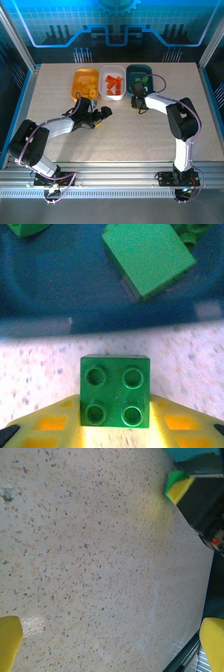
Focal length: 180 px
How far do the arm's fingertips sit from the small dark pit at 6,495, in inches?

3.8

